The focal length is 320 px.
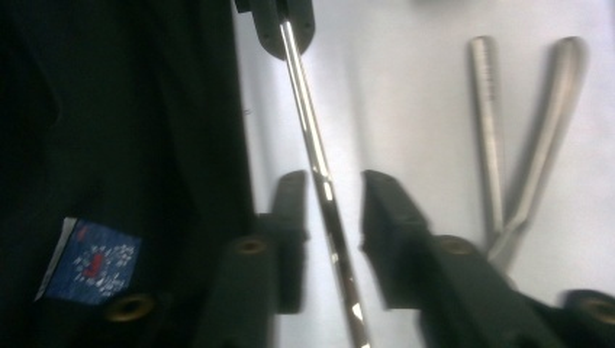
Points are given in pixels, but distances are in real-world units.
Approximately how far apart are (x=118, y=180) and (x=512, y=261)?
249 mm

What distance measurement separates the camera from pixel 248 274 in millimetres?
62

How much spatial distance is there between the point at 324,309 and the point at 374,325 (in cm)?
2.9

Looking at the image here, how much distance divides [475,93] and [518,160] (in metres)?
0.04

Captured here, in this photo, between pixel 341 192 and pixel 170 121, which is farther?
pixel 170 121

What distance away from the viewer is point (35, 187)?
0.19 m

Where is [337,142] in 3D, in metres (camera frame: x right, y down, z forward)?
(0.017, -0.017, 0.176)

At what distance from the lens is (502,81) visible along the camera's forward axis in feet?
0.59

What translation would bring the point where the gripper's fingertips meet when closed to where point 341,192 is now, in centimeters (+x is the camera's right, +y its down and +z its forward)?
(1.0, 0.3, 6.3)

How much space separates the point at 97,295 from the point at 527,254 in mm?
266

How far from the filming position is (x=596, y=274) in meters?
0.17

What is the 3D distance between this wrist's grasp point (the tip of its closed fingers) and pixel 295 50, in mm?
60

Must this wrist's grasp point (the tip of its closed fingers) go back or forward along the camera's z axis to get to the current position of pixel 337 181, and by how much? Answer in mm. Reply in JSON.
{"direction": "forward", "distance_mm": 63}

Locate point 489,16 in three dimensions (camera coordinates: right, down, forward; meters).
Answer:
(0.106, -0.092, 0.182)

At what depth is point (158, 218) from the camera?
0.23 meters

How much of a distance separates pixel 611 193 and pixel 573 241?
0.115 feet

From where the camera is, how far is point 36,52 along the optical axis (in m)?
0.21

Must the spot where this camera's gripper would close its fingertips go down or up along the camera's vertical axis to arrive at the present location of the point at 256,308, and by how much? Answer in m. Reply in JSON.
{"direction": "down", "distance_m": 0.017}

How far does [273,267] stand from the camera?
0.218 ft

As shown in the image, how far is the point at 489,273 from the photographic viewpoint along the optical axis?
0.06 meters

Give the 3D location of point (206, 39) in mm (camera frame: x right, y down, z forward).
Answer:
(-76, -102, 238)

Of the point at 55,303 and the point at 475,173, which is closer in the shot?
the point at 475,173

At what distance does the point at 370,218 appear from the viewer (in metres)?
0.10

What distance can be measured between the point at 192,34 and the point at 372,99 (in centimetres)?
15.1

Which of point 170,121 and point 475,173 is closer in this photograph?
point 475,173
